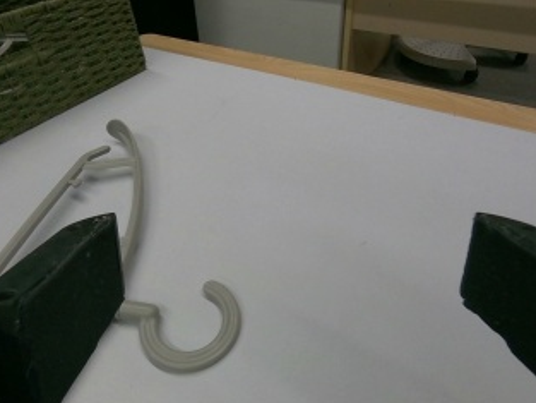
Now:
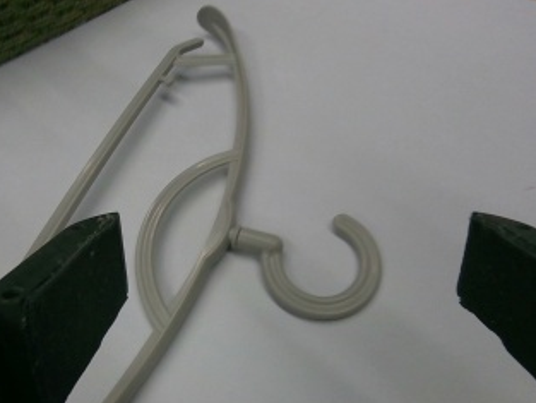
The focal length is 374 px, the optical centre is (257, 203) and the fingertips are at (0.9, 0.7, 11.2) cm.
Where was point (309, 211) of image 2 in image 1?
[185, 281]
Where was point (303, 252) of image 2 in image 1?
[178, 316]
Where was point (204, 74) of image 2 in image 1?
[111, 174]
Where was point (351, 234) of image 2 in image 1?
[217, 296]
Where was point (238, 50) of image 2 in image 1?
[139, 152]
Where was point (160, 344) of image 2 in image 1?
out of view
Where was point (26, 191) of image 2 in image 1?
out of view
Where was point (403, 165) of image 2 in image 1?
[266, 234]
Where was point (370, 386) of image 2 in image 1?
out of view
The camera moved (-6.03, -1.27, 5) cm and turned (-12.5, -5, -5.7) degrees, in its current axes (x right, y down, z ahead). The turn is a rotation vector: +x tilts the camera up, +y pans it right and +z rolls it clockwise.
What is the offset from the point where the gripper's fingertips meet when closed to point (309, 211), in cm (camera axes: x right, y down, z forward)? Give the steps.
Same point in image 1: (185, 281)
Lens distortion: small
Without the rotation = (185, 281) rotated by (12.5, 5, 5.7) degrees = (216, 192)
Parallax in x = 216 - 309 = -93 px
Pixels from centre = 216 - 257 = -41 px
Depth = (focal length * move right - pixels from centre * move ahead) / parallax = (374 * (-6.03) - (-41) * 5) / (-93) = (-2255.22 - (-205)) / (-93) = -2050.22 / (-93) = 22.0 cm
Right of the camera = (x - centre x) * depth / focal length = (309 - 257) * 22.0 / 374 = 3.1 cm
Down from the camera = (y - centre y) * depth / focal length = (211 - 203) * 22.0 / 374 = 0.5 cm
From the fingertips = (right, down, depth) - fingertips = (3.1, 0.5, 22.0) - (0.9, 0.7, 11.2) = (2.2, -0.2, 10.8) cm
Would closing now pinch that exact spot? no
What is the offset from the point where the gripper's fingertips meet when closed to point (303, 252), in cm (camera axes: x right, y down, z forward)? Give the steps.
Same point in image 1: (178, 316)
Lens distortion: small
Without the rotation = (178, 316) rotated by (12.5, 5, 5.7) degrees = (208, 224)
Parallax in x = 208 - 303 = -95 px
Pixels from centre = 208 - 257 = -49 px
Depth = (focal length * move right - pixels from centre * move ahead) / parallax = (374 * (-6.03) - (-49) * 5) / (-95) = (-2255.22 - (-245)) / (-95) = -2010.22 / (-95) = 21.2 cm
Right of the camera = (x - centre x) * depth / focal length = (303 - 257) * 21.2 / 374 = 2.6 cm
Down from the camera = (y - centre y) * depth / focal length = (252 - 203) * 21.2 / 374 = 2.8 cm
From the fingertips = (right, down, depth) - fingertips = (2.6, 2.8, 21.2) - (0.9, 0.7, 11.2) = (1.7, 2.1, 10.0) cm
Would closing now pinch that exact spot? no
